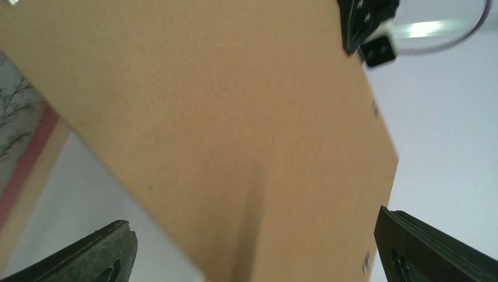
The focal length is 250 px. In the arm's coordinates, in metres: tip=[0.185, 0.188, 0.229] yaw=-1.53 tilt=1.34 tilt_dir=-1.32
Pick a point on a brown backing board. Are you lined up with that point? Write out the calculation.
Brown backing board: pixel (209, 92)
Where the gripper would land, going straight down: (157, 218)
Offset right in the picture: about 0.050 m
Offset up in the picture: about 0.050 m
Picture right, in the arm's axes = (cos(yaw), sin(yaw)) = (cos(-1.53), sin(-1.53)) = (0.041, -0.999)
Picture up, in the arm's axes = (-sin(yaw), cos(yaw)) = (0.999, 0.041)
Move = offset right * picture right + offset up * picture up = 0.050 * (0.041, -0.999) + 0.050 * (0.999, 0.041) = (0.052, -0.048) m
Goal = tip + move = (0.185, 0.188) + (0.052, -0.048) = (0.237, 0.140) m
Distance to move = sqrt(0.052^2 + (-0.048)^2) = 0.071 m
Lined up (within 0.02 m)? 0.071 >= 0.02, so no
